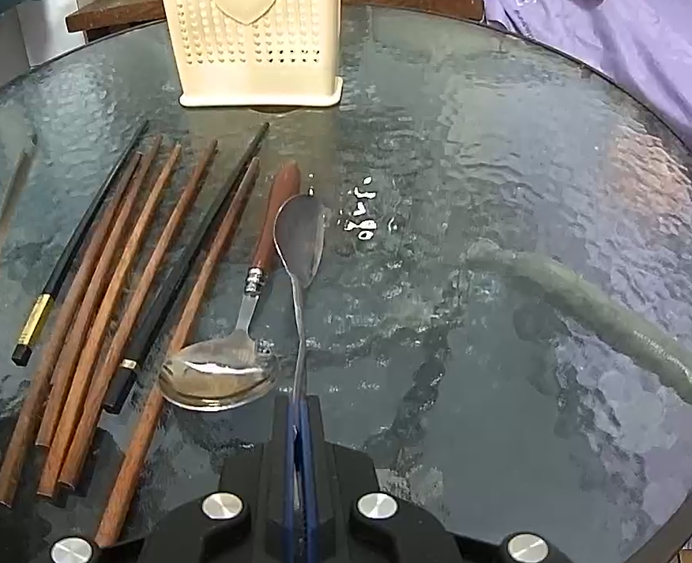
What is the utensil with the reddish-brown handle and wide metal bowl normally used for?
Scooping or serving food

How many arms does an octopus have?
An octopus has eight arms.

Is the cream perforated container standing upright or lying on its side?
It is standing upright.

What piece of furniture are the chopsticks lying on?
Table

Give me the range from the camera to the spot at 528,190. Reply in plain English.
It's about 0.300 m away.

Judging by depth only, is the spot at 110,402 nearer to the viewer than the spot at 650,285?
yes

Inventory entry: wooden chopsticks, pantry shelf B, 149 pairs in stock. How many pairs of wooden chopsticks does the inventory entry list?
149 pairs

